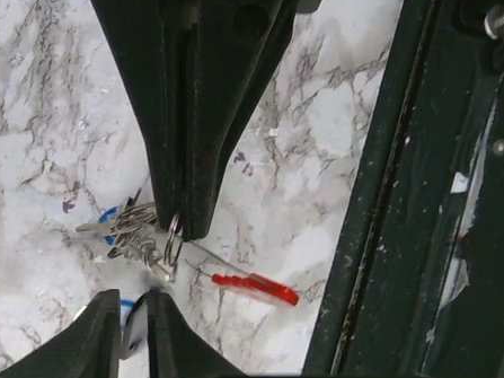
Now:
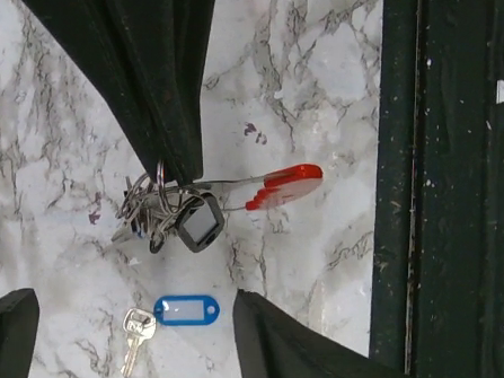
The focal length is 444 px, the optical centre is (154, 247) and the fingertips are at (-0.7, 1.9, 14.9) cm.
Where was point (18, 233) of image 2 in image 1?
out of view
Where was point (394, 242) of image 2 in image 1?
[339, 292]
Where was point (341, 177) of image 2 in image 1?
[310, 225]
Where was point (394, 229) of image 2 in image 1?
[341, 281]
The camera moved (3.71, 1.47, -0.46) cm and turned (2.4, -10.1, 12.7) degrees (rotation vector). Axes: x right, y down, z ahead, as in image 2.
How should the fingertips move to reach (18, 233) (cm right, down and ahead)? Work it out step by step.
In image 1: out of view, so can't triangulate
Estimated depth ≈ 35.0 cm
Right of the camera = (x − centre x) × depth / focal length = (18 − 154) × 35.0 / 444 = -10.7 cm
Down from the camera = (y − centre y) × depth / focal length = (233 − 247) × 35.0 / 444 = -1.1 cm
Offset = (right, down, depth) − fingertips = (-10.7, -1.1, 35.0) − (-0.7, 1.9, 14.9) = (-10.0, -3.0, 20.1) cm
Between the fingers? no
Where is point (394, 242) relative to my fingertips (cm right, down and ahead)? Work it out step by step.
In image 1: (339, 292)
Lens distortion: small
Without the rotation = (339, 292) rotated by (-2.4, 10.1, -12.7) degrees = (448, 261)
Parallax in x = 448 − 394 = 54 px
Pixels from centre = 448 − 154 = 294 px
Depth = (focal length × move right − pixels from centre × move ahead) / parallax = (444 × 3.71 − 294 × (-0.46)) / 54 = (1647.24 − (-135.24)) / 54 = 1782.48 / 54 = 33.0 cm
Right of the camera ≈ 18.0 cm
Down from the camera ≈ -0.4 cm
Offset = (right, down, depth) − fingertips = (18.0, -0.4, 33.0) − (-0.7, 1.9, 14.9) = (18.7, -2.3, 18.1) cm
Between the fingers? no
